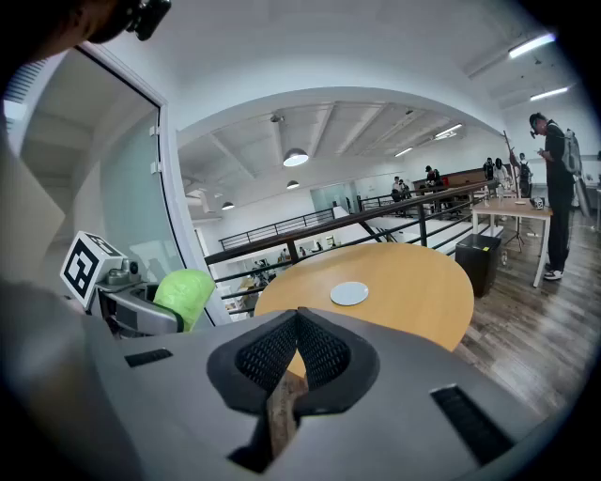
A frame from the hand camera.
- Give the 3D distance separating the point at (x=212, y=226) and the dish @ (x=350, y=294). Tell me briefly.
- Close to 718 cm.
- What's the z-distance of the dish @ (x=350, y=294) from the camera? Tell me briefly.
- 53 cm or so.
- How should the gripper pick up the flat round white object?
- Gently, by its rim, keeping it level.
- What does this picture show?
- A wide-angle view over a gripper's black fingers shows a round-edged wooden table with a white disc on it, in a bright indoor space with railings and several people in the background.
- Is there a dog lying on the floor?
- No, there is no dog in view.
